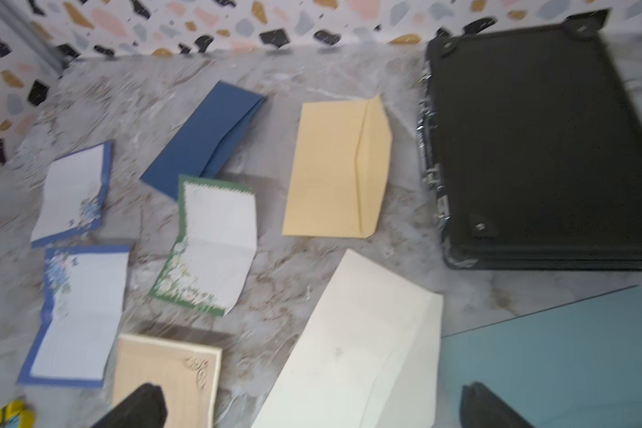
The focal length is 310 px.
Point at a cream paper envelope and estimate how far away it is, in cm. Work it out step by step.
Position in the image: (346, 414)
Edges: (293, 350), (431, 424)
Span in the image = sqrt((431 - 293)^2 + (424 - 350)^2) = 157 px
True span ≈ 15.2 cm
Depth = focal length * true span / span in the image = 310 * 15.2 / 157 = 30.0 cm
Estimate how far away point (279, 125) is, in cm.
49.4
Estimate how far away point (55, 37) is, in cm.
66.7
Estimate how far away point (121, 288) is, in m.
0.417
